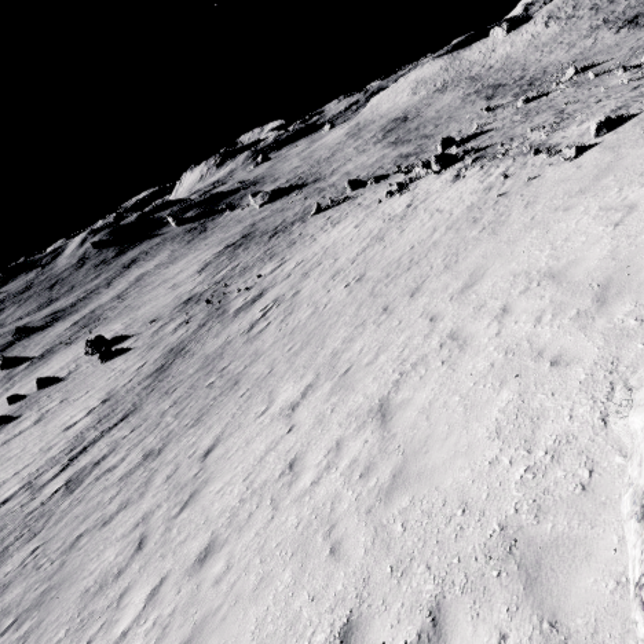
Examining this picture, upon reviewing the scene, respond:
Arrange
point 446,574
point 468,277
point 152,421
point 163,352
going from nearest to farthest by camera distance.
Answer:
point 446,574 → point 468,277 → point 152,421 → point 163,352

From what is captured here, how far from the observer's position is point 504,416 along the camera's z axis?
607cm

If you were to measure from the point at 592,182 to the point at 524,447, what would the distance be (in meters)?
8.57

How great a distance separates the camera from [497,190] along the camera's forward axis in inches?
639

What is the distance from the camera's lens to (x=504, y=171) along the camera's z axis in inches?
729

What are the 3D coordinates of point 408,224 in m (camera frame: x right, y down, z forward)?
(3.96, -4.37, 20.11)

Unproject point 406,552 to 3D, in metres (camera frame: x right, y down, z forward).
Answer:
(1.05, 2.87, 5.26)

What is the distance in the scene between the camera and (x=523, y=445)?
17.7 feet

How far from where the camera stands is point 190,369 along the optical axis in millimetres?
19564

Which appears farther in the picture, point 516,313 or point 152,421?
point 152,421

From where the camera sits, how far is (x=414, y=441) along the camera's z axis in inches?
272

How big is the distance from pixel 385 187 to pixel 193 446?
106ft

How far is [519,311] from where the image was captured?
804cm

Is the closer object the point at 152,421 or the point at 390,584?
the point at 390,584

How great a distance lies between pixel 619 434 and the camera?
450 centimetres

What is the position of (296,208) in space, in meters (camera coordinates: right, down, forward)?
(-3.07, -14.20, 56.85)

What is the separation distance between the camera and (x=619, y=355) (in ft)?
17.8

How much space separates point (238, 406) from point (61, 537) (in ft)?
19.4

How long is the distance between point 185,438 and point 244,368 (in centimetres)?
337

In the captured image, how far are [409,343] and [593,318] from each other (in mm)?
4155

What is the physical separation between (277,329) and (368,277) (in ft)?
13.7

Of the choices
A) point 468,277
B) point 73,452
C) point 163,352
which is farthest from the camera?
point 163,352

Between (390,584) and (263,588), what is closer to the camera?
(390,584)
